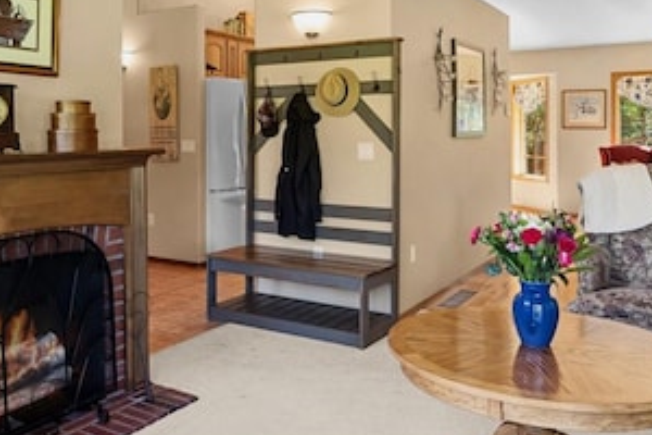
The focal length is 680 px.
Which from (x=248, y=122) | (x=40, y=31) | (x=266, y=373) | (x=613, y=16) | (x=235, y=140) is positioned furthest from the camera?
(x=613, y=16)

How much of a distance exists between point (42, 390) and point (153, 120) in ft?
13.6

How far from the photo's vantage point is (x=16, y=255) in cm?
273

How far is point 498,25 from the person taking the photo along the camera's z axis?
6579mm

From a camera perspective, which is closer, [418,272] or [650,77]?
[418,272]

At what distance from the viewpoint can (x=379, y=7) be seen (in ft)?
14.6

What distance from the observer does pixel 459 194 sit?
5.82m

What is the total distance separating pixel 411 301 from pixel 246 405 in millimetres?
1992

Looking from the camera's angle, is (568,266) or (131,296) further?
(131,296)

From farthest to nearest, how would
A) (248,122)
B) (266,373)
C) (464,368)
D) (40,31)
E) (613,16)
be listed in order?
(613,16) > (248,122) > (266,373) > (40,31) > (464,368)

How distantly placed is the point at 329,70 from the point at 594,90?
22.1ft

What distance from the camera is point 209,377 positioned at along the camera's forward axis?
137 inches

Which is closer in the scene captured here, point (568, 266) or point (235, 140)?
point (568, 266)

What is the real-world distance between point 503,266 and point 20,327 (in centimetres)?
196

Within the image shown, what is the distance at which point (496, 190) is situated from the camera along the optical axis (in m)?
6.87

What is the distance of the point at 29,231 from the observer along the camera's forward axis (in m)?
2.71

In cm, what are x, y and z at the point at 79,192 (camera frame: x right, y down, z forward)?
(-110, -11, 292)

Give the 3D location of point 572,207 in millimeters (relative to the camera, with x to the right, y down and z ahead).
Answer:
(3551, -174, 10308)

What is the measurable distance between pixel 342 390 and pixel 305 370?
32cm

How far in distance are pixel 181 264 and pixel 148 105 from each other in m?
1.62

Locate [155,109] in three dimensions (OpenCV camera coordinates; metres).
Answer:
(-1.71, -1.08, 6.57)

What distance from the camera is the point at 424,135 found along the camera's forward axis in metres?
4.95

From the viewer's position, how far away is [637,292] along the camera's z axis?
3.50 meters
